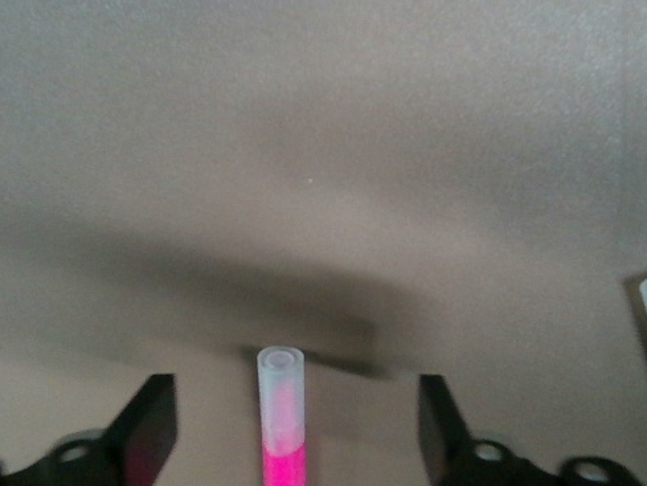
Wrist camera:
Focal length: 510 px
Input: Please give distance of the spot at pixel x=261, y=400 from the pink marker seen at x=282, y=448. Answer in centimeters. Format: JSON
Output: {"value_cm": 1.9}
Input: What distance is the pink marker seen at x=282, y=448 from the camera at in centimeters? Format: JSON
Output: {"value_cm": 18.2}
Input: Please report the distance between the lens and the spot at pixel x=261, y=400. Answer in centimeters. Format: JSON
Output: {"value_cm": 18.0}
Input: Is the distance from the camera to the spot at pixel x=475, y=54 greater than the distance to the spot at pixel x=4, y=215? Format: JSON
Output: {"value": false}
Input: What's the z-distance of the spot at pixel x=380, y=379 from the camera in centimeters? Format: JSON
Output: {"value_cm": 17.9}
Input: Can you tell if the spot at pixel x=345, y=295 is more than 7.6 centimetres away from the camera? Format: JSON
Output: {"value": true}
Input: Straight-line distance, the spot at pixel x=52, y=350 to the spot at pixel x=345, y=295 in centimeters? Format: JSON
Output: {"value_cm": 10.8}
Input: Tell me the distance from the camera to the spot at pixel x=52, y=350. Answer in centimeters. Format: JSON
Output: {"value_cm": 18.6}
